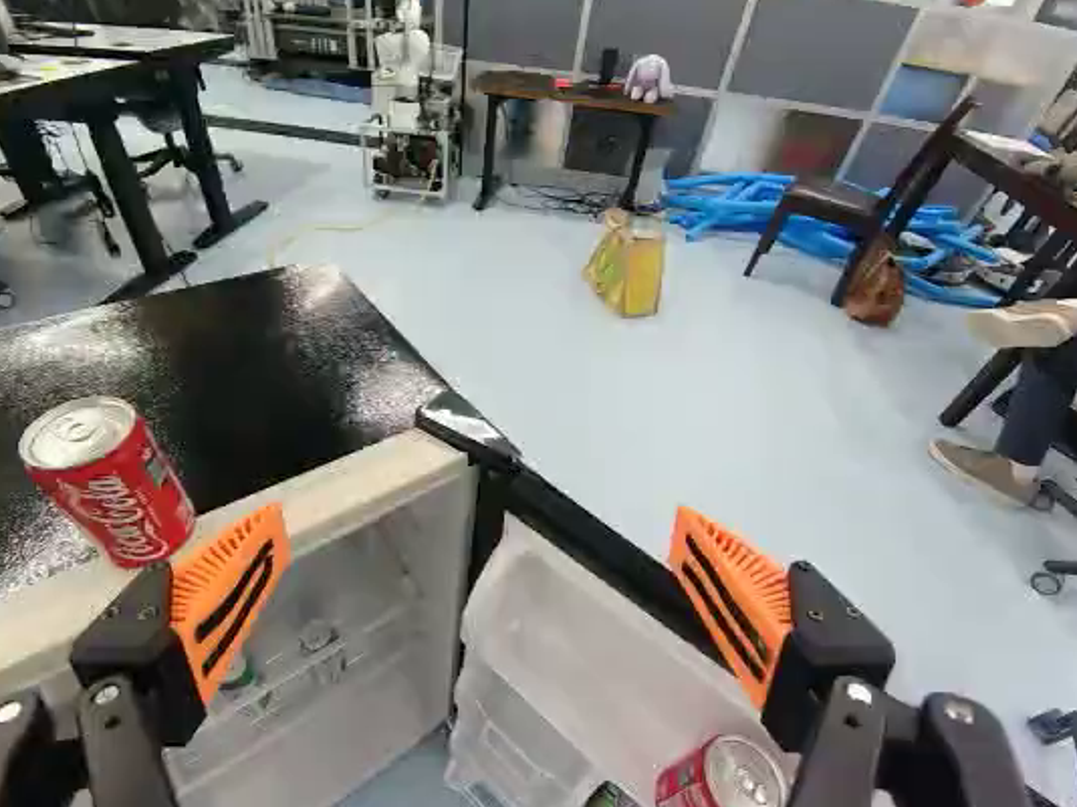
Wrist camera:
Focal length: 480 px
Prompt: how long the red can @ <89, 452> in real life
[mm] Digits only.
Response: 109

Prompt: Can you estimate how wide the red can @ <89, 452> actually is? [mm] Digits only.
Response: 62

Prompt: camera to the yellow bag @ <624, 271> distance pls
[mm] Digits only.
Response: 2067

